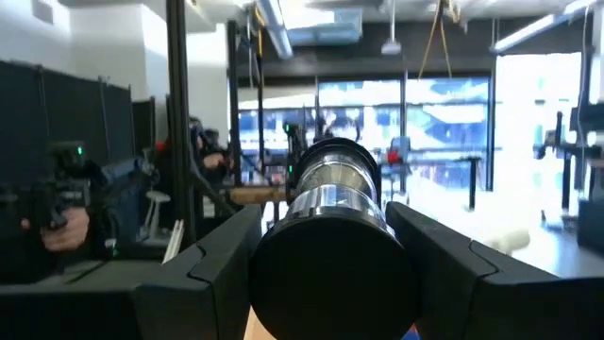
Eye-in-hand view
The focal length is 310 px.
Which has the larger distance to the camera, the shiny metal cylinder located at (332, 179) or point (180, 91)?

point (180, 91)

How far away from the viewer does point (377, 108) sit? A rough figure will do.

approx. 4.2 m

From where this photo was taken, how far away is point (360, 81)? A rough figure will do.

approx. 4.2 m

